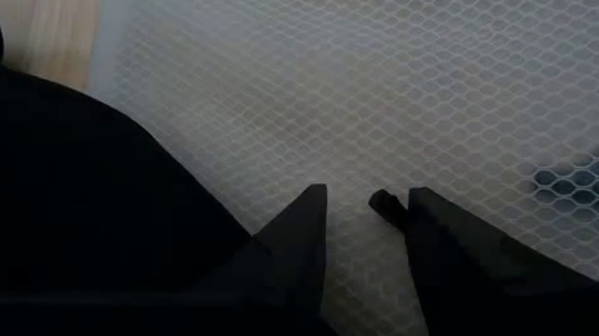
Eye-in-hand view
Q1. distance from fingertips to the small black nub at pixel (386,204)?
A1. 0.8 cm

